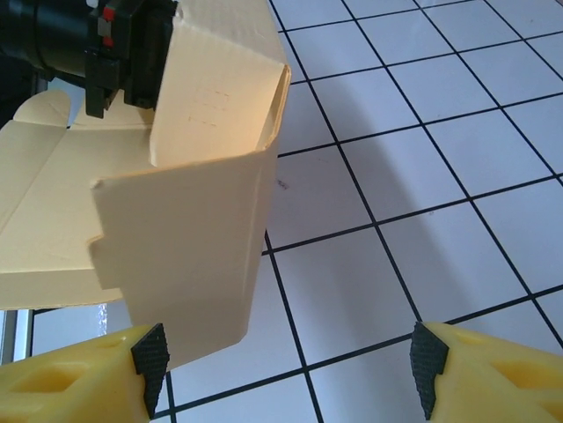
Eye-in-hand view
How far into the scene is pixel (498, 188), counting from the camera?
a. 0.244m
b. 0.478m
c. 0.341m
c

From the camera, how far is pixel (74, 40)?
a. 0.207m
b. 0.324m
a

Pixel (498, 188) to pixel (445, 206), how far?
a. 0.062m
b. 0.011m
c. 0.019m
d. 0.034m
a

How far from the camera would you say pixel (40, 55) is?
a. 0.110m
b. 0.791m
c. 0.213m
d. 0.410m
c

